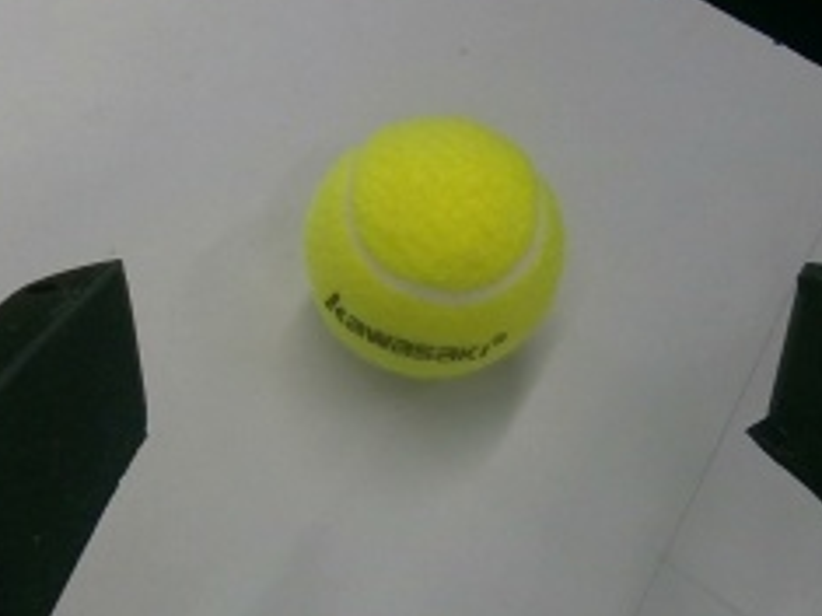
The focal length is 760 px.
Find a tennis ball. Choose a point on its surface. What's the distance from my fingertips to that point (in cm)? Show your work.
Where the fingertips would meet: pixel (442, 334), depth ≈ 10.8 cm
Tennis ball: pixel (431, 218), depth ≈ 17.0 cm
Forward = object depth − fingertip depth = 17.0 − 10.8 = 6.2 cm
Right of the fingertips ≈ 0.0 cm
Down from the fingertips ≈ -2.9 cm
Straight-line distance = √(forward² + right² + down²) = √(6.2² + 0.0² + (-2.9)²) = 6.8 cm
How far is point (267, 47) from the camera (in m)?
0.276
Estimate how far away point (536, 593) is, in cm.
19.6
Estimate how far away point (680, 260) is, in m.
0.263
